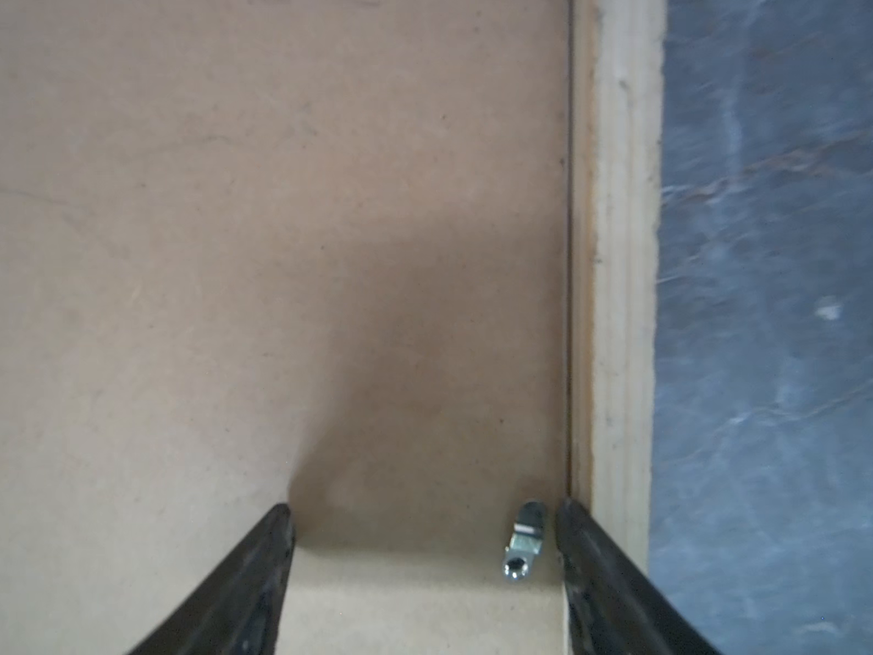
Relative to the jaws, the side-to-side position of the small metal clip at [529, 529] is 0.027 m to the right.
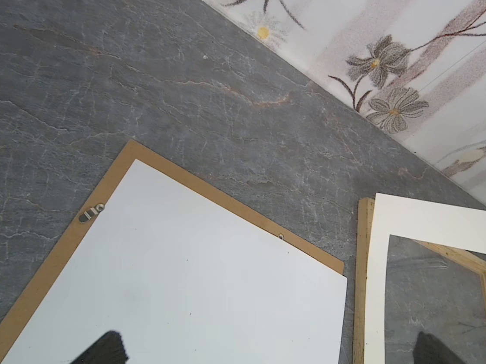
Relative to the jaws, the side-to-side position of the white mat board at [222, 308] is 0.047 m to the left.
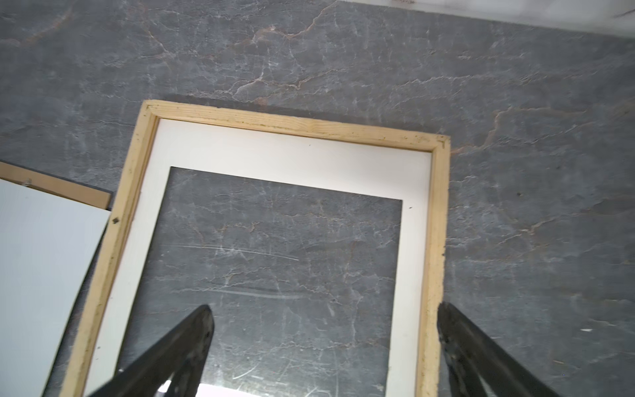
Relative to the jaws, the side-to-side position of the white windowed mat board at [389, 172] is 0.071 m to the right.
